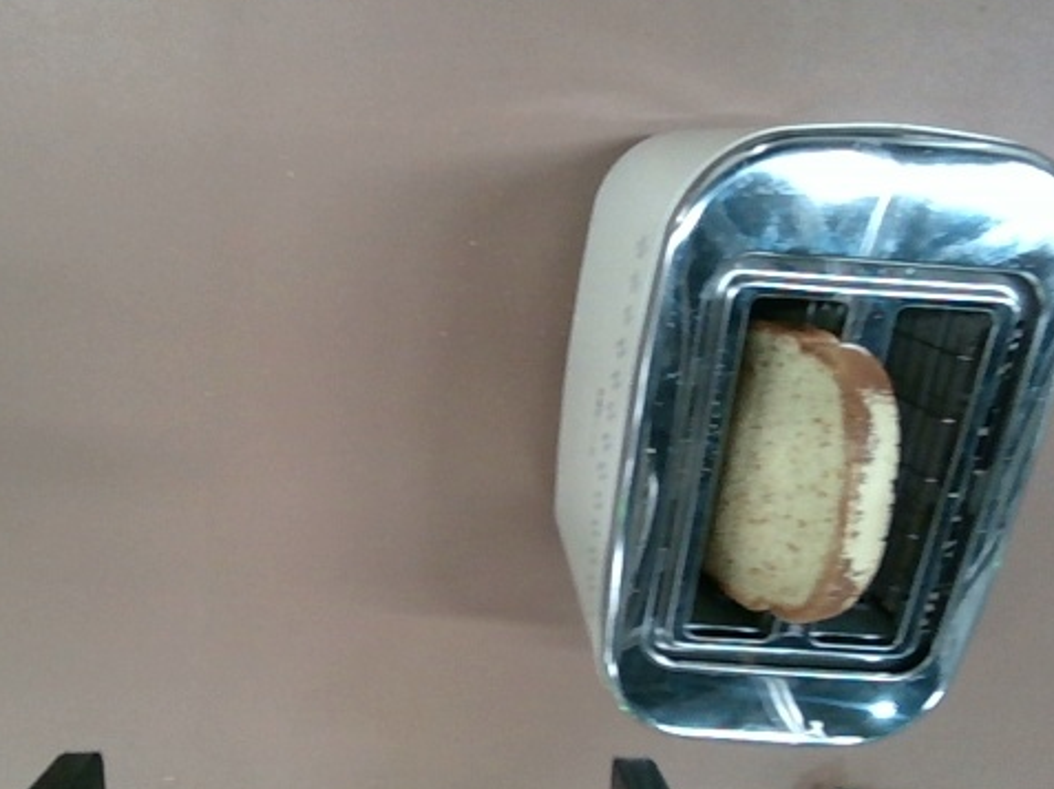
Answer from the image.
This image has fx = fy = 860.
the way the bread has to move sideways to be horizontally centred in the shot: left.
The vertical direction in the picture that takes the bread to the toaster is up.
